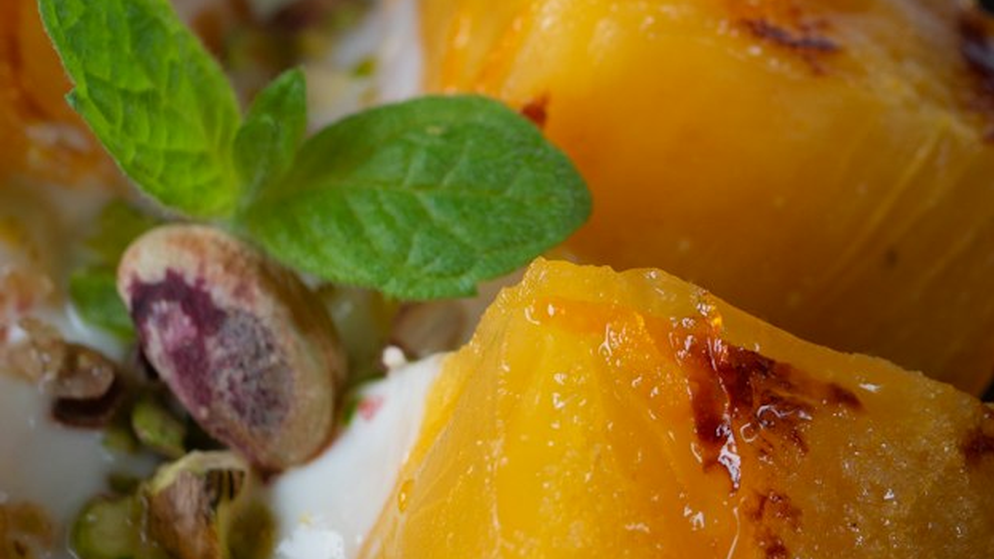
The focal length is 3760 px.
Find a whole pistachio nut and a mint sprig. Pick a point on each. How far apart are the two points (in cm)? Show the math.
Whole pistachio nut: at (235, 340), depth ≈ 22.9 cm
Mint sprig: at (281, 176), depth ≈ 23.7 cm
Gap across the image ≈ 1.0 cm
Depth gap = 23.7 - 22.9 = 0.8 cm
Straight-line distance = √(gap across the image² + depth gap²) = √(1.0² + 0.8²) = 1.3 cm
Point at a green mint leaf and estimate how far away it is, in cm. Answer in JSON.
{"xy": [422, 197], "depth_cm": 22.7}
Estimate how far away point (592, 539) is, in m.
0.201
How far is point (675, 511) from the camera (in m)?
0.203
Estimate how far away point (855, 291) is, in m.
0.238
